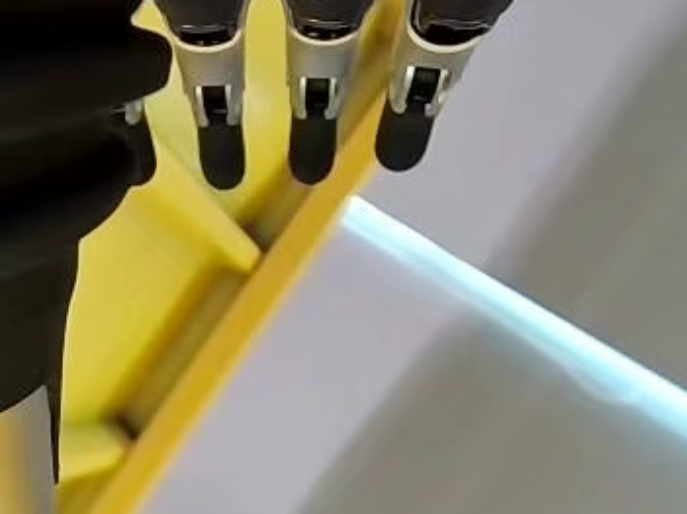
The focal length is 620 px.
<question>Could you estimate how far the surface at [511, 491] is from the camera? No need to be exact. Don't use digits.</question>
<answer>sixty-eight centimetres</answer>
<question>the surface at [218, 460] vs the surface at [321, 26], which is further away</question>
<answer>the surface at [218, 460]</answer>
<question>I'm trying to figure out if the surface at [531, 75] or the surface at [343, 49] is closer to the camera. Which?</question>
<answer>the surface at [343, 49]</answer>
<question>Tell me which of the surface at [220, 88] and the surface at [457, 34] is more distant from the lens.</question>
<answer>the surface at [220, 88]</answer>
